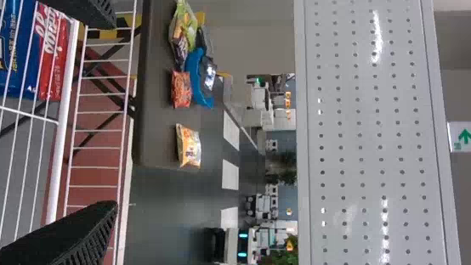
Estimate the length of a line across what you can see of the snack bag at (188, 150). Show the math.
True size ≈ 16.4 cm
Opposite edges: (187, 128), (190, 164)
Size in the image = √((190 - 187)² + (164 - 128)²) = 36 px
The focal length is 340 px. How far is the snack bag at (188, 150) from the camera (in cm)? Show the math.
Depth = focal length × true size / size in the image = 340 × 16.4 / 36 = 154.9 cm
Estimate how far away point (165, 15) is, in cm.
141.7
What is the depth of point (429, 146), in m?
0.42
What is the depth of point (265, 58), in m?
2.17
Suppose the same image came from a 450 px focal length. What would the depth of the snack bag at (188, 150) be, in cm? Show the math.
Depth = focal length × true size / size in the image = 450 × 16.4 / 36 = 205.0 cm
